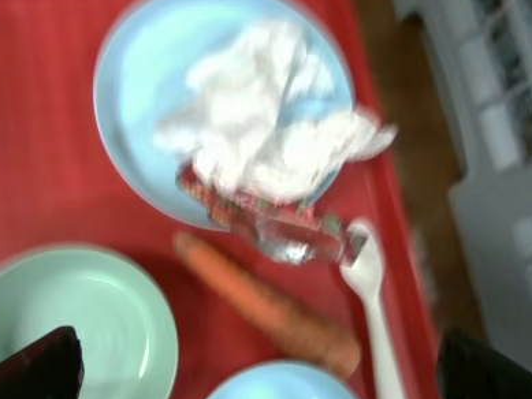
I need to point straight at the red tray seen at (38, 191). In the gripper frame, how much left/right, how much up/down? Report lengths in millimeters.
148 left and 56 down

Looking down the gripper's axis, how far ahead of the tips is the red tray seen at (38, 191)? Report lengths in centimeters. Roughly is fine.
19

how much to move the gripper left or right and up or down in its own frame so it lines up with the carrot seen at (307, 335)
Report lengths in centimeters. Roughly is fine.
3 right and 13 down

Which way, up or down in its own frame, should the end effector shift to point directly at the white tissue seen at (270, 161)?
down

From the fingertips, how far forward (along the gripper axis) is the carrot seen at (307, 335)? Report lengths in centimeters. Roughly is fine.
14

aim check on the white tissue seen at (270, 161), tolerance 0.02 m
No

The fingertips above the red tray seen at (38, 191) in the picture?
No

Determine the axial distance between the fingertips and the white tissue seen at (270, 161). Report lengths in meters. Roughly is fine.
0.21

